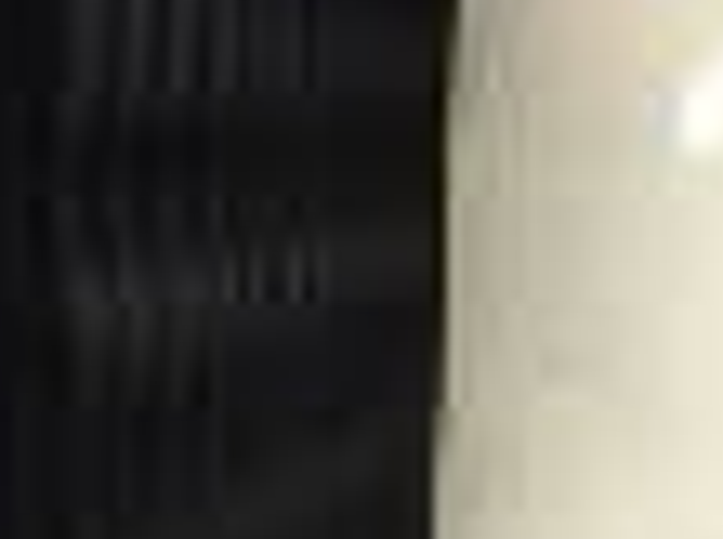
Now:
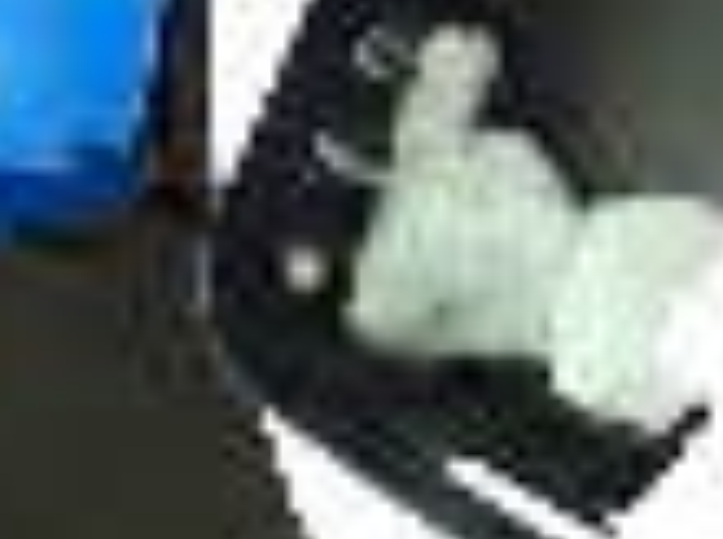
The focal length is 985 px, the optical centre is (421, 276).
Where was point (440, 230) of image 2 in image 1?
out of view
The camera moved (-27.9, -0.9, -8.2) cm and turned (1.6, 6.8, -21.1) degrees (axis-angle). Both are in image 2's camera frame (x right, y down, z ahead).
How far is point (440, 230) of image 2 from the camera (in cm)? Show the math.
In image 1: out of view, so can't triangulate
Estimated depth: about 33.3 cm
